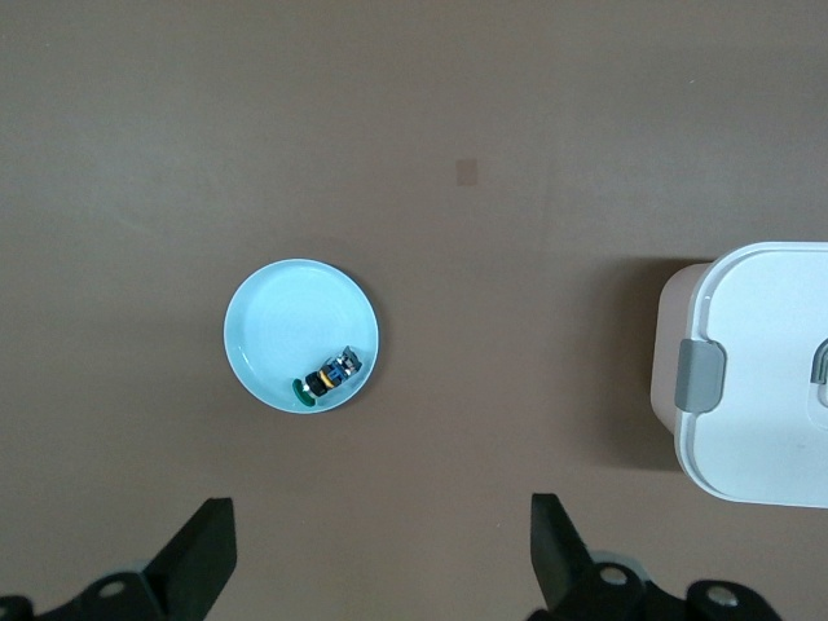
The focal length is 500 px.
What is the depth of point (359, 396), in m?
0.616
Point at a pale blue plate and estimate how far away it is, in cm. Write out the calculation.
Pixel: (298, 311)
Edges: (245, 280), (356, 391)
Span in the image = sqrt((356 - 245)^2 + (391 - 280)^2) = 157 px
Real span: about 18.4 cm
Distance from the camera = focal length * real span / span in the image = 500 * 18.4 / 157 = 58.6 cm
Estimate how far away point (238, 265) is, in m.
0.602
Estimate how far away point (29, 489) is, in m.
0.657
